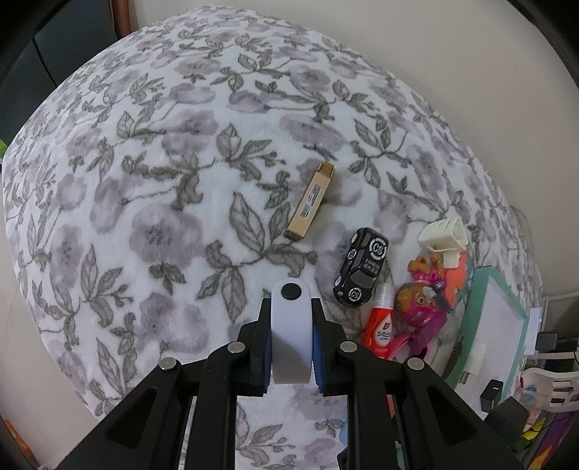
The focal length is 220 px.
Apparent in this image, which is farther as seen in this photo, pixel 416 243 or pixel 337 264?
pixel 416 243

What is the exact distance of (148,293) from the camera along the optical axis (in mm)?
163

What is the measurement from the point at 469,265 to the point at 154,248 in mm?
351

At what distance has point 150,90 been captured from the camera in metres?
0.206

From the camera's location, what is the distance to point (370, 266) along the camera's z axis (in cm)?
17.7

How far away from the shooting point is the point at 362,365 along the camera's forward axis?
0.063 metres

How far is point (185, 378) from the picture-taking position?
0.061 m

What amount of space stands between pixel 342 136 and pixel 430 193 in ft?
0.445

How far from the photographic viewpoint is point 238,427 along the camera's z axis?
151 millimetres

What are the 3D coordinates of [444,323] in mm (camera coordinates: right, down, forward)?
(179, 86, 198)

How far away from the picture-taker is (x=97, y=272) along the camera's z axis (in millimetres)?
155

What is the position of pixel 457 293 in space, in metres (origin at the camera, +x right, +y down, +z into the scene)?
(0.197, 0.053, 0.200)

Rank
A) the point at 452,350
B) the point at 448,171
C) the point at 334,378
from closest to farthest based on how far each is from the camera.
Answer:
1. the point at 334,378
2. the point at 452,350
3. the point at 448,171

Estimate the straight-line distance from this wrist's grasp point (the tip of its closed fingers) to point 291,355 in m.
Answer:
0.042

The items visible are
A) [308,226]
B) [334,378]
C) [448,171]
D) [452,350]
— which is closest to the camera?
[334,378]

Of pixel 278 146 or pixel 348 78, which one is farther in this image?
pixel 348 78

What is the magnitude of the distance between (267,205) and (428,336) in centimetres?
20.2

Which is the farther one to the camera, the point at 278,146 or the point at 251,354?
the point at 278,146

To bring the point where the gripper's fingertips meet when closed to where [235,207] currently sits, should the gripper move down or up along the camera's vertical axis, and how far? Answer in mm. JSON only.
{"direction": "up", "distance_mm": 71}

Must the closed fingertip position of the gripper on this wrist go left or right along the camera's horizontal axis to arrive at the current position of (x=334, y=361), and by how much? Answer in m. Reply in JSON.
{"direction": "right", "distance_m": 0.017}

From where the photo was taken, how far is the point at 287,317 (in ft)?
0.315

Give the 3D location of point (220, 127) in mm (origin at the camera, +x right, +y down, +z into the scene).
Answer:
(-74, -131, 208)

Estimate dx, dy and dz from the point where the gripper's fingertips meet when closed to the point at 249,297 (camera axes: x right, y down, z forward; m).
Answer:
(-0.032, 0.006, 0.049)

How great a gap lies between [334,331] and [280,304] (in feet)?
0.092

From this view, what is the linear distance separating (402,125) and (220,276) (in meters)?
0.320

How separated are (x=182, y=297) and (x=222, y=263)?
0.046m

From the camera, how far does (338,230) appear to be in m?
0.207
